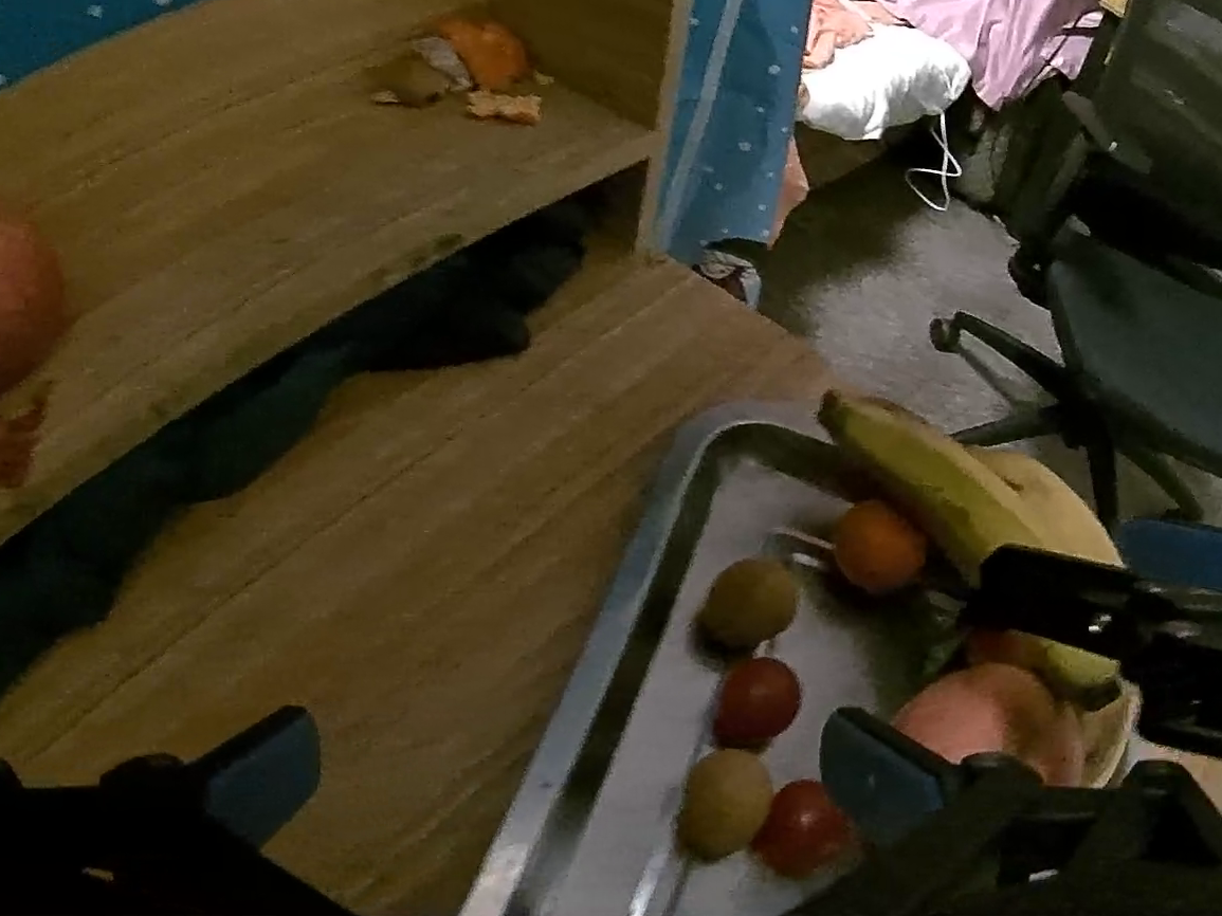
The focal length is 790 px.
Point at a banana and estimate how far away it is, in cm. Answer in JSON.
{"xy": [943, 486], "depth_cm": 23.1}
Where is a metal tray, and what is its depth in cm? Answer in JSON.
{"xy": [749, 481], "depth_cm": 28.5}
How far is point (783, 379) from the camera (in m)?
0.320
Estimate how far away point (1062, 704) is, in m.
0.188
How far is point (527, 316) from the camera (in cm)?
32.7
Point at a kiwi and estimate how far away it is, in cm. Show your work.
Position in the image: (754, 596)
Endpoints: (704, 632), (790, 575)
Span in the image = √((790 − 704)² + (632 − 575)²) = 103 px
Actual span ≈ 3.3 cm
Distance from the camera = focal length × actual span ÷ span in the image = 790 × 3.3 ÷ 103 = 25.3 cm
